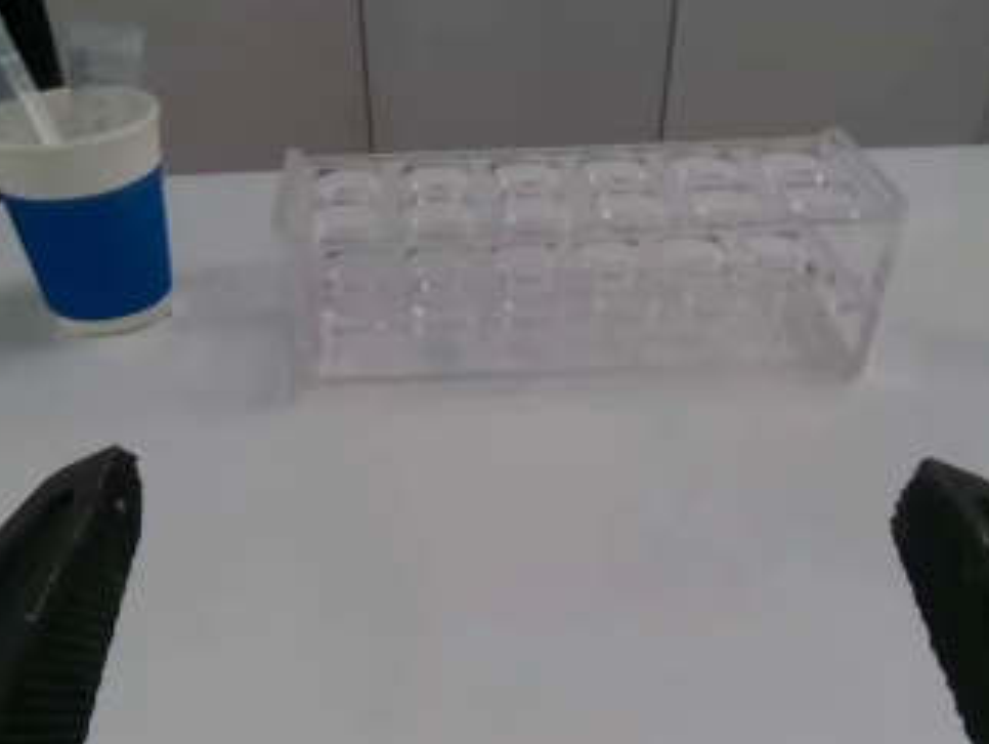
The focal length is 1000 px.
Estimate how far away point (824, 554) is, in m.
0.330
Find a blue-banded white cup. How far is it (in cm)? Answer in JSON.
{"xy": [78, 186], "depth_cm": 40.6}
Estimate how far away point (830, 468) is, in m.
0.363
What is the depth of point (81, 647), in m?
0.099
